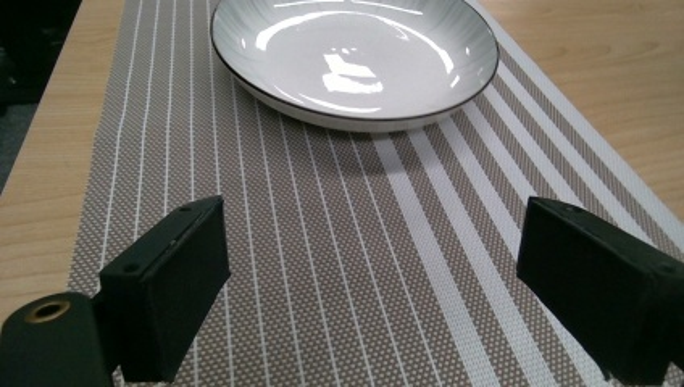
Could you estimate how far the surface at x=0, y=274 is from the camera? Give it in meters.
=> The depth of the surface at x=0, y=274 is 0.147 m.
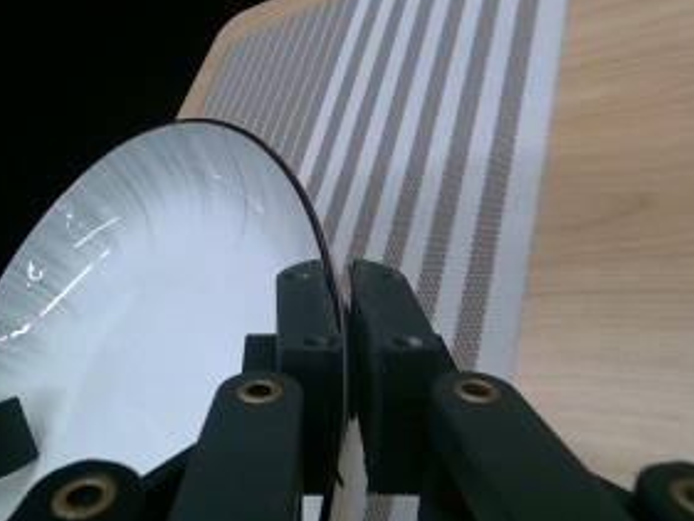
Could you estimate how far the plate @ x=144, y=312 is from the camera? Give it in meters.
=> The depth of the plate @ x=144, y=312 is 0.170 m.
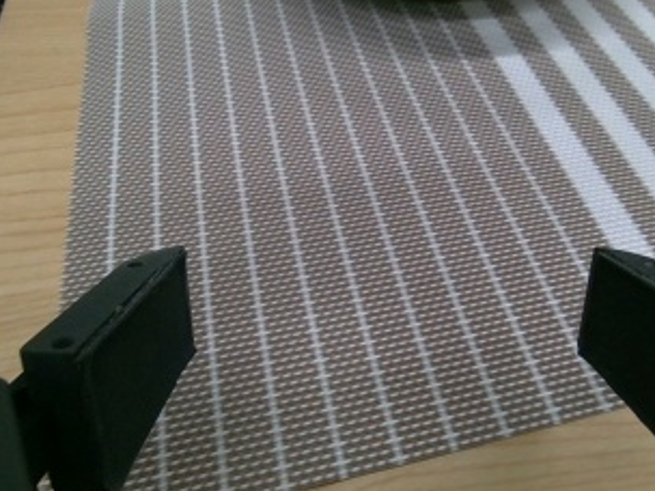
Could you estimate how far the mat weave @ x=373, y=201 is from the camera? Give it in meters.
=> The depth of the mat weave @ x=373, y=201 is 0.141 m.
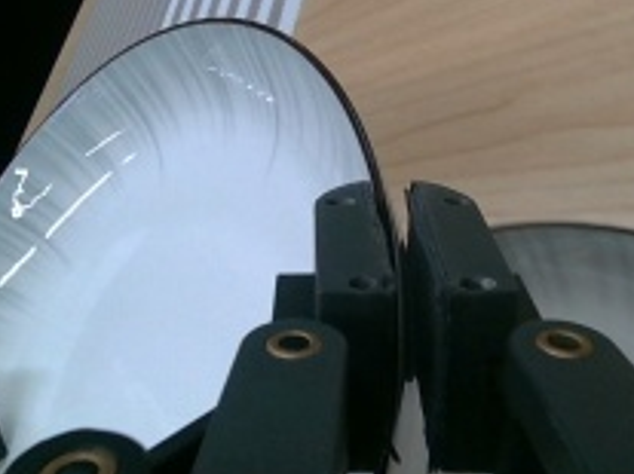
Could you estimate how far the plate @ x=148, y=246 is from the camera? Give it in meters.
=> The depth of the plate @ x=148, y=246 is 0.177 m.
